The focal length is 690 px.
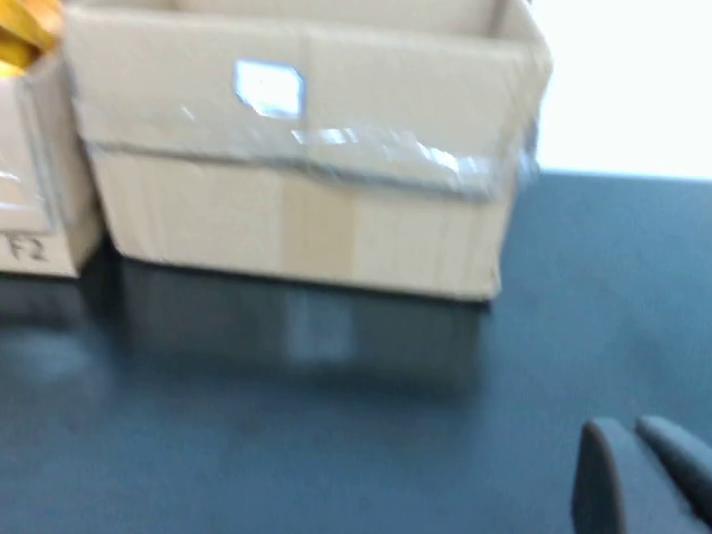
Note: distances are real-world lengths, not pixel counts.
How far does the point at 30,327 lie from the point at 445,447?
26.4 centimetres

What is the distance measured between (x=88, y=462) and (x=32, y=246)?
6.84 inches

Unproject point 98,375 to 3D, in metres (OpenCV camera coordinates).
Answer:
(-0.149, 0.063, 0.403)

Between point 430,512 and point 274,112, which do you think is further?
point 274,112

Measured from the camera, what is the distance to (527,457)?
38.4cm

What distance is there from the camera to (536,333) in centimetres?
47.6

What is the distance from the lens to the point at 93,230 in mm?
497

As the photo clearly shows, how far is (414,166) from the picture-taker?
44.0 cm

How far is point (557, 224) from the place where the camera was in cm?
59.5

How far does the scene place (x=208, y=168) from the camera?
0.46 m

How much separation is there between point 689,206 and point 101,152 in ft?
1.63

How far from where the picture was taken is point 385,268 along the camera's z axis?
494mm

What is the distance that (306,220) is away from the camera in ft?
1.57

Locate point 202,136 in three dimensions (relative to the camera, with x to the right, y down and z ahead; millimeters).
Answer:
(-97, -83, 443)

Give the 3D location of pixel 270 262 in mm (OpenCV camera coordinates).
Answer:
(-62, -3, 503)

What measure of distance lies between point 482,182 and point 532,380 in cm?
12.9

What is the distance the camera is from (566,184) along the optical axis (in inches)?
25.47

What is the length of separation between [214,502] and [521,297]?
270 mm

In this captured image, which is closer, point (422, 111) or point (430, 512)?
point (430, 512)

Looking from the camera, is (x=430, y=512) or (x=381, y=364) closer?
(x=430, y=512)

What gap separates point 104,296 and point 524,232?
0.33 metres
